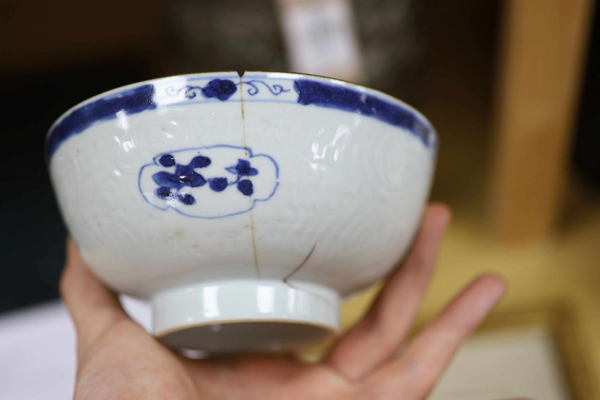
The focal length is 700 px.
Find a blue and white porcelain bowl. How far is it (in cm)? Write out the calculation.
Pixel: (240, 200)
Edge pixels: (57, 197), (423, 200)
Apparent size = √((423 − 57)² + (200 − 197)²) = 366 px
Physical size ≈ 14.5 cm
Depth = focal length × physical size ÷ apparent size = 700 × 14.5 ÷ 366 = 27.7 cm
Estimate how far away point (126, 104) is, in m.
0.267
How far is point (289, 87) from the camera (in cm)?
26.3
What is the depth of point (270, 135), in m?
0.262
